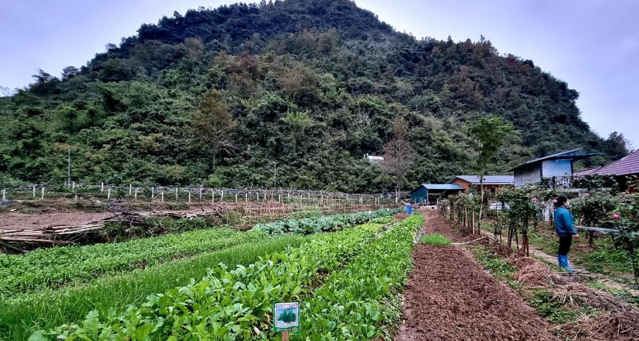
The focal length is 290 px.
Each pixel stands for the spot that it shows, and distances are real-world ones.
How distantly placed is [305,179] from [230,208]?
62.8 ft

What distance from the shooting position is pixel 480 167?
25.2 meters

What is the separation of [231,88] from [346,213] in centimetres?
3630

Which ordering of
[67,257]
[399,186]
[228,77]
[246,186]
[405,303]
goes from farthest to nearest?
[228,77]
[399,186]
[246,186]
[67,257]
[405,303]

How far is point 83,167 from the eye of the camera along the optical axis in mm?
31379

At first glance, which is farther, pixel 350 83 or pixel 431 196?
pixel 350 83

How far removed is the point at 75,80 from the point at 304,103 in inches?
1661

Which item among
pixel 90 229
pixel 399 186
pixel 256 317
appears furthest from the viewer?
pixel 399 186

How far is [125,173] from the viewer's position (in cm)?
3135

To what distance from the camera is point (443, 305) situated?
446cm

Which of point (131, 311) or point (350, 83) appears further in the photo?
point (350, 83)

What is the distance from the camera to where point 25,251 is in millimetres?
8677

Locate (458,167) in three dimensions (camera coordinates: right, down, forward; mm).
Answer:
(22453, -531, 45566)

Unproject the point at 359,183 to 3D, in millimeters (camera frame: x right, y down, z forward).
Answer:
(5499, 1829, 38999)

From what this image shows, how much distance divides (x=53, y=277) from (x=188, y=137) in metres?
36.2

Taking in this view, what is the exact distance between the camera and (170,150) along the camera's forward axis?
37148 mm

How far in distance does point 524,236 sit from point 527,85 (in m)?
85.6

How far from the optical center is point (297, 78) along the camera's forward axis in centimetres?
5061

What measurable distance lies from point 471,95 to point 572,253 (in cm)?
6875

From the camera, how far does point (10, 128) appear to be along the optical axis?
36179 mm

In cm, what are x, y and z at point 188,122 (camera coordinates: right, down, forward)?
(-1804, -660, 4047)

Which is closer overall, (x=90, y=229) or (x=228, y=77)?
(x=90, y=229)

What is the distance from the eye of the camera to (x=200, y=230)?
13.2 metres
